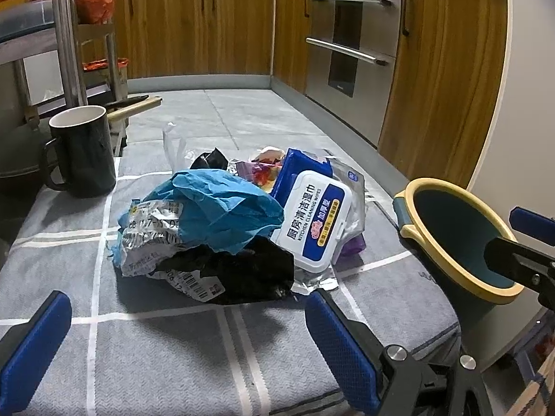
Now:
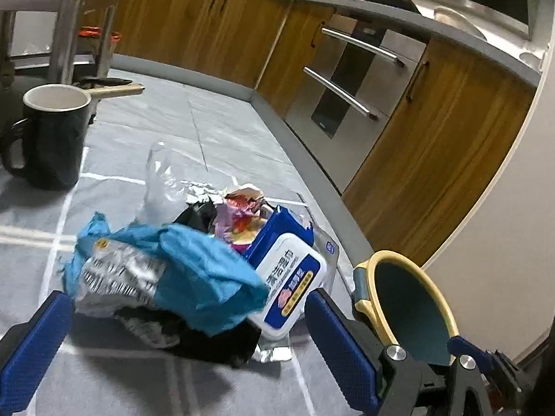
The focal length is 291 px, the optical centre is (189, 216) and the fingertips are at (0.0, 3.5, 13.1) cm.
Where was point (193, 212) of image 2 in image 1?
[201, 161]
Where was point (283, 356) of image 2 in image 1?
[330, 286]
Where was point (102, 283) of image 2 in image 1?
[137, 238]
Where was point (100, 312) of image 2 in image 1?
[142, 270]
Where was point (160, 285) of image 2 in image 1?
[181, 222]
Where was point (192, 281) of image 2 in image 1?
[200, 203]
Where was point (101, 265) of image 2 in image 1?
[134, 226]
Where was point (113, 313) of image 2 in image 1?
[154, 268]
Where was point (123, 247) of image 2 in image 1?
[148, 204]
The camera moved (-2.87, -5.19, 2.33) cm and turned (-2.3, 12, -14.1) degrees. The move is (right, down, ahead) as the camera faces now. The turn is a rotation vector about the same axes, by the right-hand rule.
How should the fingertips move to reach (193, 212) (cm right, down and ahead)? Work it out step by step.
In image 1: (201, 161)
Lens distortion: small
Corrected for the turn = (201, 161) rotated by (2.3, -12, 14.1) degrees = (155, 145)
Disparity in y = 145 - 212 = -67 px
Pixels from centre = 145 - 216 = -71 px
Depth = (focal length * move down - pixels from centre * move ahead) / disparity = (291 * (-5.19) - (-71) * 2.33) / (-67) = (-1510.29 - (-165.43)) / (-67) = -1344.86 / (-67) = 20.1 cm
Right of the camera = (x - centre x) * depth / focal length = (193 - 189) * 20.1 / 291 = 0.3 cm
Down from the camera = (y - centre y) * depth / focal length = (212 - 216) * 20.1 / 291 = -0.3 cm
From the fingertips = (right, down, depth) - fingertips = (0.3, -0.3, 20.1) - (0.0, 3.5, 13.1) = (0.3, -3.8, 7.0) cm
Between the fingers? no
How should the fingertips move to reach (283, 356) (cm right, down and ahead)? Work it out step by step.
In image 1: (330, 286)
Lens distortion: too large to triangulate
Estimated depth ≈ 23.7 cm
Right of the camera ≈ 8.8 cm
Down from the camera ≈ 13.0 cm
From the fingertips = (right, down, depth) - fingertips = (8.8, 13.0, 23.7) - (0.0, 3.5, 13.1) = (8.8, 9.5, 10.6) cm
Between the fingers? no
